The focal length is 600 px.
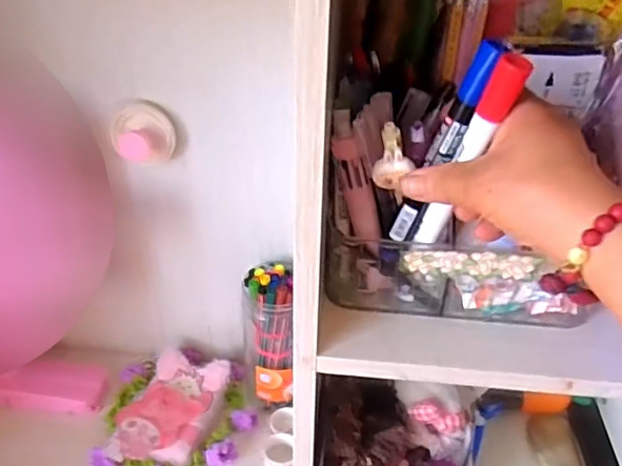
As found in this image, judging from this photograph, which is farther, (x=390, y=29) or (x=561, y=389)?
(x=390, y=29)

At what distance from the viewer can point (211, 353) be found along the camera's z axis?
68.1 cm

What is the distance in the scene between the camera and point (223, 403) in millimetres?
632

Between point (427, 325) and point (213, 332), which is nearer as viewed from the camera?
point (427, 325)

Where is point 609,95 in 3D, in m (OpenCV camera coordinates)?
(0.196, -0.090, 0.405)

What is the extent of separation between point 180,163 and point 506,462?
436 millimetres

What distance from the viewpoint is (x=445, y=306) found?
404mm

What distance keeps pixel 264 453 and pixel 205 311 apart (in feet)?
0.551

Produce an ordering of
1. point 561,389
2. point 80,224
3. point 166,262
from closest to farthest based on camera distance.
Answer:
point 561,389
point 166,262
point 80,224

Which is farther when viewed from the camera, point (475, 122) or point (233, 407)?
point (233, 407)

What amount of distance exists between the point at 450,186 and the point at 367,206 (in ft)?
0.235

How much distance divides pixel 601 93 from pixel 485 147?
14.5 centimetres

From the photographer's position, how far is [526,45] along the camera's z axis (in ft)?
1.330

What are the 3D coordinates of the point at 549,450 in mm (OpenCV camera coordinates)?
(242, 221, 610)

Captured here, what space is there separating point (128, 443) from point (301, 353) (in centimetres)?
27.7

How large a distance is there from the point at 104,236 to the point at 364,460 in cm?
49.0

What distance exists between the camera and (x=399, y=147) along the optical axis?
340mm

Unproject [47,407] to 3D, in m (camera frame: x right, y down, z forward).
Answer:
(-0.278, 0.184, 0.620)

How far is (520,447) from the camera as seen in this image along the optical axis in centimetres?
62.0

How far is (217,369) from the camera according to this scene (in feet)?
2.088

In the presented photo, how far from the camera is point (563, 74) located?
1.341 ft

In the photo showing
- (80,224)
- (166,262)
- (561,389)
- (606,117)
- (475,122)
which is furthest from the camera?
(80,224)

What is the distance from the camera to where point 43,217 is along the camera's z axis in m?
0.751
